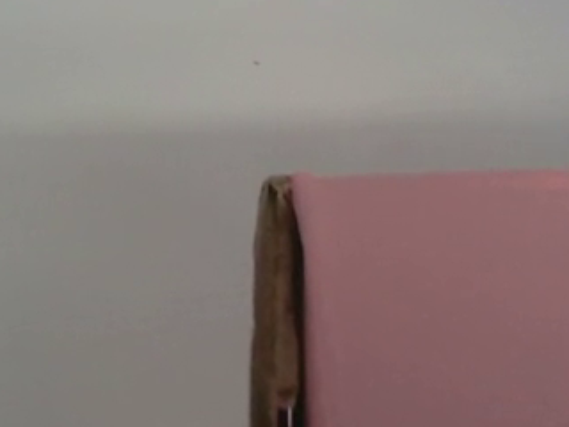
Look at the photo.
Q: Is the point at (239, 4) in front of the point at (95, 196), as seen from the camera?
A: No.
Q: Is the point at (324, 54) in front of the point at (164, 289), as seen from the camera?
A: No.
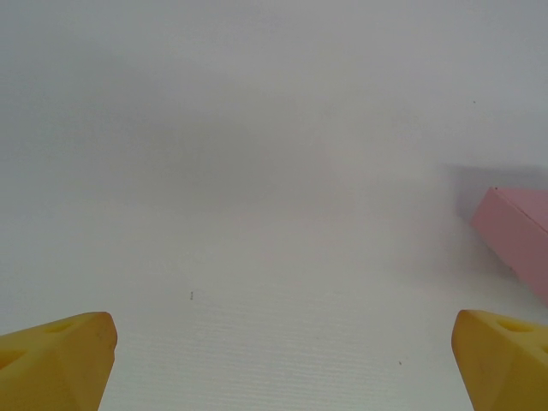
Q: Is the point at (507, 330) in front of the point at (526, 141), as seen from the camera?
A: Yes.
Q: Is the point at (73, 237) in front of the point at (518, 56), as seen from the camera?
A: Yes.
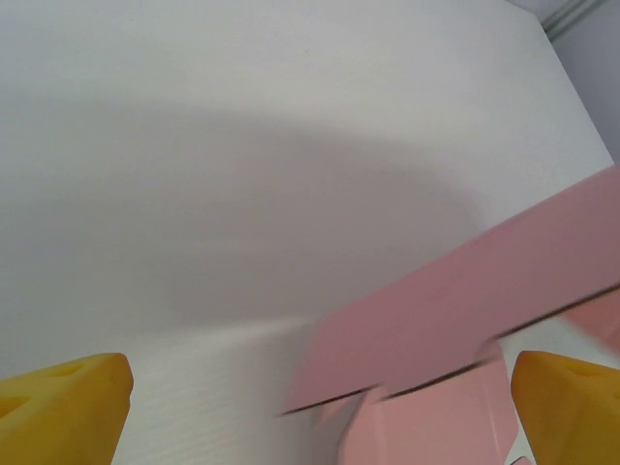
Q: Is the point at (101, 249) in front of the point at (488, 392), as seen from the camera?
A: Yes.
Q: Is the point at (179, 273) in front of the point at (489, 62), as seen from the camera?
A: Yes.
